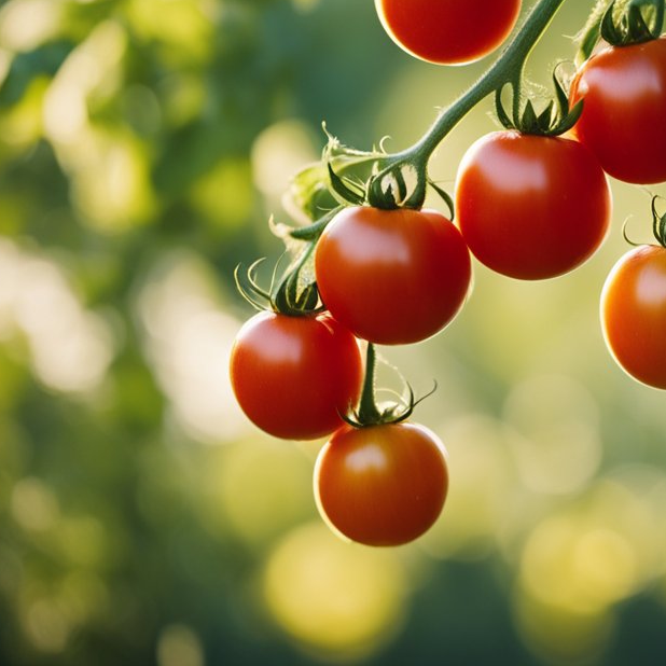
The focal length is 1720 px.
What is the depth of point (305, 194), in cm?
41.9
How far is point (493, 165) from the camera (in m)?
0.379
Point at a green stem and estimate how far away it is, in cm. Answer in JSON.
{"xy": [517, 42], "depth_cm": 37.2}
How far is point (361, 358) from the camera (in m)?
0.413
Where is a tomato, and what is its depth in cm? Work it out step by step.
Position in the image: (531, 204)
Opposite edges: (458, 175), (606, 232)
Apparent size = √((606 - 458)² + (232 - 175)²) = 159 px
Physical size ≈ 3.5 cm
Distance = focal length · physical size / apparent size = 1720 · 3.5 / 159 = 37.9 cm
